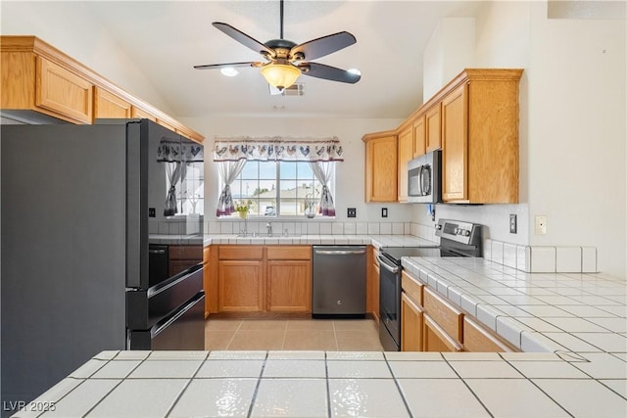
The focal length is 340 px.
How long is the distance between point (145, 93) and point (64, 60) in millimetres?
1610

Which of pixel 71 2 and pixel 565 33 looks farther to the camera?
pixel 71 2

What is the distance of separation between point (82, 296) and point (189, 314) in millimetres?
599

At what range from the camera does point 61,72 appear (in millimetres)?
1912

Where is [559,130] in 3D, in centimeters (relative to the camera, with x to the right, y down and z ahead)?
(134, -43, 186)

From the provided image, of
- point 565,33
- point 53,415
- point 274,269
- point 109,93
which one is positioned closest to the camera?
point 53,415

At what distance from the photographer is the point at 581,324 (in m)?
1.05

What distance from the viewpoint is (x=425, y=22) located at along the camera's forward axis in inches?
106

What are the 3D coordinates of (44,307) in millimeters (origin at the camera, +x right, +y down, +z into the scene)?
(-1247, 459, 1583)

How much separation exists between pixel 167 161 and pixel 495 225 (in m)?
2.01

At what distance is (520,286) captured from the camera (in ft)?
5.13

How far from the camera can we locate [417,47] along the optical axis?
2992 millimetres

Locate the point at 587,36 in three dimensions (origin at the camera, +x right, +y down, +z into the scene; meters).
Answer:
(1.49, -0.94, 1.85)

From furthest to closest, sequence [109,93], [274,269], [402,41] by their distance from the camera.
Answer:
[274,269]
[402,41]
[109,93]

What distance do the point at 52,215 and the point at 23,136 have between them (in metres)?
0.40

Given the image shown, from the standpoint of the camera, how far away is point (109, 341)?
158 cm

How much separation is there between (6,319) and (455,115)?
8.57 feet

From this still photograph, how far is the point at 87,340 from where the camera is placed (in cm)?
158

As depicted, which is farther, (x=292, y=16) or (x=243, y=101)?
(x=243, y=101)

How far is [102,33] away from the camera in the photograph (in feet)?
9.11

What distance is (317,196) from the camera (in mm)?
4320

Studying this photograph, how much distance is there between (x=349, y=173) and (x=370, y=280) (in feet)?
4.46

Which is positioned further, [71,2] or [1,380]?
[71,2]
